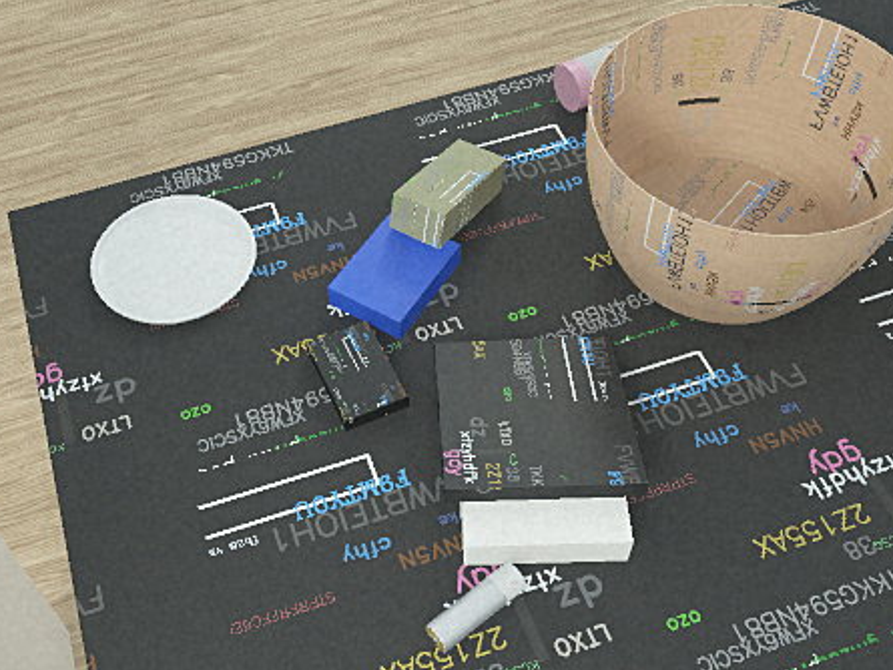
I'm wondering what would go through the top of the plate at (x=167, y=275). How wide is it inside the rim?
131 mm
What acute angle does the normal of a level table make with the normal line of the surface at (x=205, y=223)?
1°
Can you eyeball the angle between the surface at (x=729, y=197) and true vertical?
90°
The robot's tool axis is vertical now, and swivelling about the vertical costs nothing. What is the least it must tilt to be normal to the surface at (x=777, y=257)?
87°
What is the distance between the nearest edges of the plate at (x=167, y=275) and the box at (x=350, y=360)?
80 mm
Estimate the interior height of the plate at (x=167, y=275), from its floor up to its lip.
7 mm
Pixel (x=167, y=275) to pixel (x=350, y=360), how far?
183 mm
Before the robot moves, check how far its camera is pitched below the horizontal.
54°
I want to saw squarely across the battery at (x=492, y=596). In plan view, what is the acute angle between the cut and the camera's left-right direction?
49°
